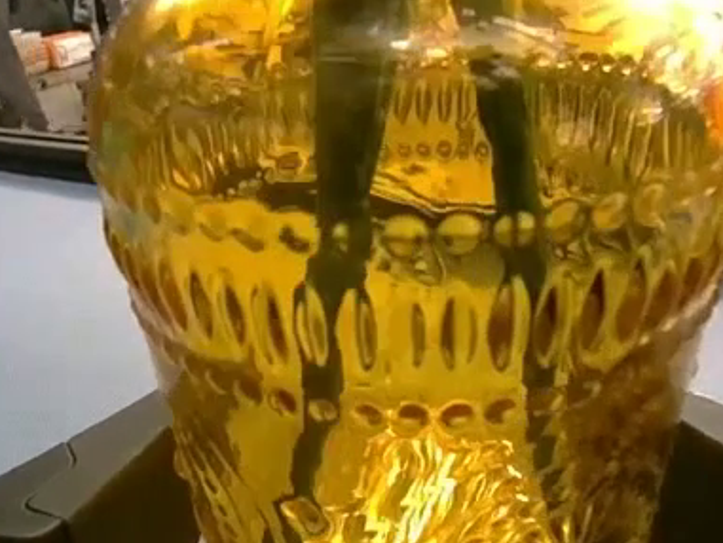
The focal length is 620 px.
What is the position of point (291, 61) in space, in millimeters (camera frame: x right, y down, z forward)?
(-6, -19, 56)

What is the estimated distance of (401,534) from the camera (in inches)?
2.63

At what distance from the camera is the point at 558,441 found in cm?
6.4

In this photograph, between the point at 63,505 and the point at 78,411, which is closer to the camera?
the point at 63,505

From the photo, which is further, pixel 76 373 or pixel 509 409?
pixel 76 373

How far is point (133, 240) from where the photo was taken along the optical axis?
0.063 metres

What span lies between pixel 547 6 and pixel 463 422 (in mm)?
40

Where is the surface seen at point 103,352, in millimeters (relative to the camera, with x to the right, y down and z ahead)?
(-76, 24, 182)

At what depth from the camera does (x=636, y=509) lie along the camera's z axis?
7.3 cm

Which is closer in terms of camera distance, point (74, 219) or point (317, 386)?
point (317, 386)

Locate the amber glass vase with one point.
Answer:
[418, 297]

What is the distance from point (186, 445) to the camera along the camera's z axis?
73 mm

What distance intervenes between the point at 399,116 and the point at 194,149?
0.063 feet

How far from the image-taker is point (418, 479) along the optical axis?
0.064 m

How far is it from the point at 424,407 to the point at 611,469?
0.080 feet

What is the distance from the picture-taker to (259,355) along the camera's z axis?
62 mm

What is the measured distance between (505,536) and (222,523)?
0.033m

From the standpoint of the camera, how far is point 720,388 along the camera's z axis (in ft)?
0.492
